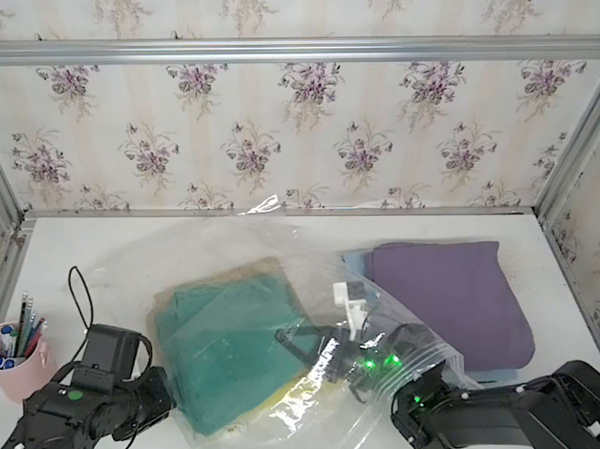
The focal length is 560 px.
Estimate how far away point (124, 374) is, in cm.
67.7
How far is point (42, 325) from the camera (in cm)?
86.1
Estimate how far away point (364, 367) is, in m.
0.75
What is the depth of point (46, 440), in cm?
53.5
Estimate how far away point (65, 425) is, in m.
0.56
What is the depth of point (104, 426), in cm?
61.2
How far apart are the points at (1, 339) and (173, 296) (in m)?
0.28
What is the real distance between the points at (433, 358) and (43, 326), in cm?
57.5
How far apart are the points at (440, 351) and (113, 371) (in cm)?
39.4
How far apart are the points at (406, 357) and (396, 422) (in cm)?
10.6
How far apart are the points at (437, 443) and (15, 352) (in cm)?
65.7
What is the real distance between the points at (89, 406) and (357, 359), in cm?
35.7
